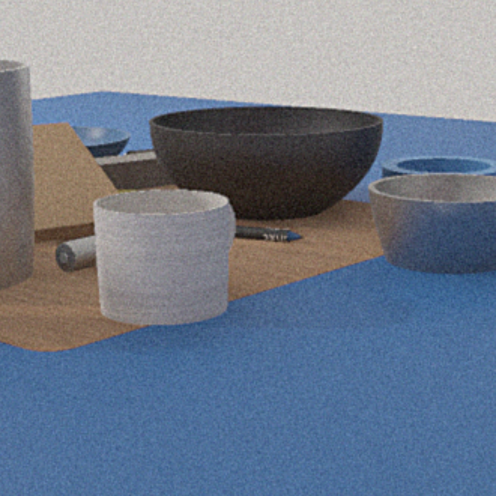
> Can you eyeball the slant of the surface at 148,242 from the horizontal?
About 89°.
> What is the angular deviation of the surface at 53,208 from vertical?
About 60°.
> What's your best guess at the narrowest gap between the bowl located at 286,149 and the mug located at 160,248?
About 13.2 centimetres.
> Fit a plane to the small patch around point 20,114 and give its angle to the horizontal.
About 90°.
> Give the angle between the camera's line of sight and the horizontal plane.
About 13°.
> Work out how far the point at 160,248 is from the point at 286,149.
About 24.2 centimetres.
